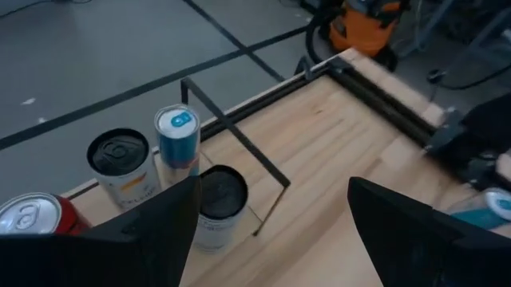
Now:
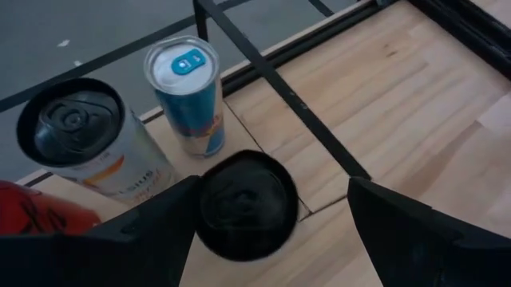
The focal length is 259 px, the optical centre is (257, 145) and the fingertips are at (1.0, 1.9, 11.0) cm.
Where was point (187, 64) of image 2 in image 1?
[180, 121]
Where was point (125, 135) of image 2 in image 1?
[148, 160]
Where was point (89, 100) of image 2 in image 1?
[126, 140]
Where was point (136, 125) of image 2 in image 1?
[152, 155]
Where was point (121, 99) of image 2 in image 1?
[146, 140]
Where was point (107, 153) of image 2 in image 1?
[139, 169]
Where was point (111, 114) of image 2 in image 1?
[140, 148]
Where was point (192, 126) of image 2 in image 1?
[179, 160]
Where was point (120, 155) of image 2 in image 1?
[145, 171]
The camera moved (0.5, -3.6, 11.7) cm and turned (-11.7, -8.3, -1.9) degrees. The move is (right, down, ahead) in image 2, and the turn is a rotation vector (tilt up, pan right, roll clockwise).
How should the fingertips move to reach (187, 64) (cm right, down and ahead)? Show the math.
Same point in image 1: (180, 121)
Lens distortion: small
Corrected for the turn = (180, 121) rotated by (11.7, 8.3, 1.9) degrees = (219, 65)
Shift in x = 219 - 187 = 32 px
Pixels from centre = 219 - 257 = -38 px
Depth = (focal length * move right - pixels from centre * move ahead) / shift = (259 * 0.5 - (-38) * 11.7) / 32 = (129.5 - (-444.6)) / 32 = 574.1 / 32 = 17.9 cm
Right of the camera = (x - centre x) * depth / focal length = (187 - 257) * 17.9 / 259 = -4.8 cm
Down from the camera = (y - centre y) * depth / focal length = (64 - 145) * 17.9 / 259 = -5.6 cm
Offset = (right, down, depth) - fingertips = (-4.8, -5.6, 17.9) - (1.0, 1.9, 11.0) = (-5.8, -7.5, 6.9) cm
Would closing now pinch that exact spot? no
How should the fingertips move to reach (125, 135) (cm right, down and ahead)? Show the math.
Same point in image 1: (148, 160)
Lens distortion: small
Corrected for the turn = (148, 160) rotated by (11.7, 8.3, 1.9) degrees = (190, 104)
Shift in x = 190 - 125 = 65 px
Pixels from centre = 190 - 257 = -67 px
Depth = (focal length * move right - pixels from centre * move ahead) / shift = (259 * 0.5 - (-67) * 11.7) / 65 = (129.5 - (-783.9)) / 65 = 913.4 / 65 = 14.1 cm
Right of the camera = (x - centre x) * depth / focal length = (125 - 257) * 14.1 / 259 = -7.2 cm
Down from the camera = (y - centre y) * depth / focal length = (135 - 145) * 14.1 / 259 = -0.5 cm
Offset = (right, down, depth) - fingertips = (-7.2, -0.5, 14.1) - (1.0, 1.9, 11.0) = (-8.2, -2.4, 3.1) cm
Would closing now pinch that exact spot? no
